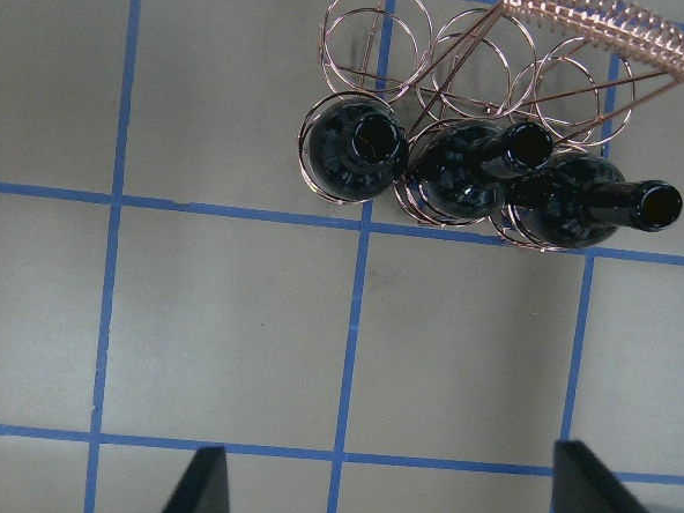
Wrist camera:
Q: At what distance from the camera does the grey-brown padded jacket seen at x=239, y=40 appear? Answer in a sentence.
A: No grey-brown padded jacket in view, so I can't say.
Q: Find the basket. Give the pixel, then the depth in centimetres.
A: x=587, y=15, 21.3cm
